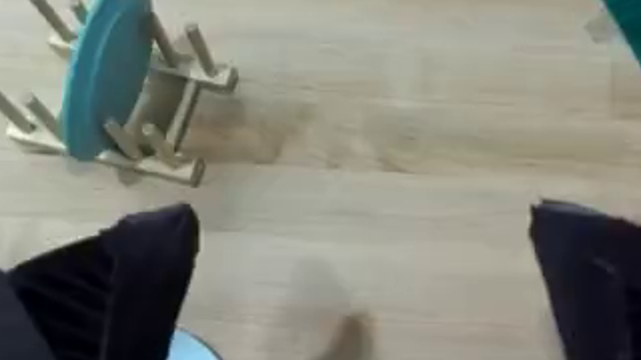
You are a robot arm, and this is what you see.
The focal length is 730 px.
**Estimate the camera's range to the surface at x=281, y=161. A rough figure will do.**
around 472 mm

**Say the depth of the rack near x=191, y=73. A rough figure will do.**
around 483 mm

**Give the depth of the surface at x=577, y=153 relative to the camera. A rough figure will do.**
around 458 mm

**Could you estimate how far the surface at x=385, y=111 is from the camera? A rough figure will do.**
around 479 mm

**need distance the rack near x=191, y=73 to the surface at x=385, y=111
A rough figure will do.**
around 129 mm

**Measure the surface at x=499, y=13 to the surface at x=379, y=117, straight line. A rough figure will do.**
around 114 mm

